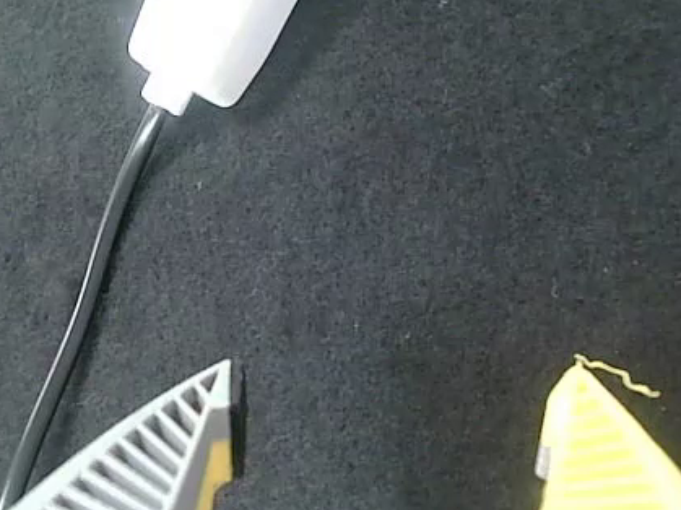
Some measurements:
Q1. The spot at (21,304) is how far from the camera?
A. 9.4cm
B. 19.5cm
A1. B

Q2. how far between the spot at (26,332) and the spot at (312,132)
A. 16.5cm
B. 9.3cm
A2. B

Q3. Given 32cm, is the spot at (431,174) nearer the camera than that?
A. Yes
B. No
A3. A

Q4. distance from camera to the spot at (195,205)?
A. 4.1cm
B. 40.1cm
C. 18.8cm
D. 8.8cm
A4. C

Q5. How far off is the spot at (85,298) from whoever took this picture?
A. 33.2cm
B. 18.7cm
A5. B

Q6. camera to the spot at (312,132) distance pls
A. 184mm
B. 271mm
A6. A

